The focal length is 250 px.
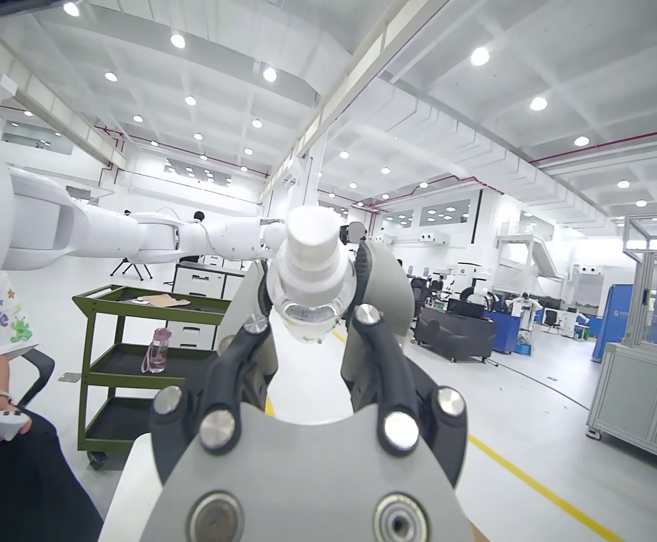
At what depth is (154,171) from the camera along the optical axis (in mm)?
6774

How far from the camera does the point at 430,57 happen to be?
287.9 centimetres

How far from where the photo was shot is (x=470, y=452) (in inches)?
56.75

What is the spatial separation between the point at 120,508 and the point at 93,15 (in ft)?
16.819

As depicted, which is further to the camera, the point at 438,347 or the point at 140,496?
the point at 438,347

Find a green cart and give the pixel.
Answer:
[185,313]

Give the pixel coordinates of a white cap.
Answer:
(310, 242)

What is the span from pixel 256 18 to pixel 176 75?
2.309 m

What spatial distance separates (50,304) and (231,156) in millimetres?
5665

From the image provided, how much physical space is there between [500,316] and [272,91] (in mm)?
5039

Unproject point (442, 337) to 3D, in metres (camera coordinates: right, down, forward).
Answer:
(1.669, 1.038, 3.293)

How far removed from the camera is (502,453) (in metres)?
1.464

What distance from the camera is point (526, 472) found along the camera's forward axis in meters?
1.310

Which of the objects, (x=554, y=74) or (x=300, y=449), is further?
(x=554, y=74)

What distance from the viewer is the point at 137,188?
663.2cm

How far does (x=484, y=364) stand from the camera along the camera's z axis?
10.275 feet

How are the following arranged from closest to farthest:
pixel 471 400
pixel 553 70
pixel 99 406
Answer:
pixel 99 406, pixel 471 400, pixel 553 70

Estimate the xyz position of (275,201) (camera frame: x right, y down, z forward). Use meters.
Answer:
(-1.326, -1.751, 7.159)

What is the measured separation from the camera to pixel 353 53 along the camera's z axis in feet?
9.759
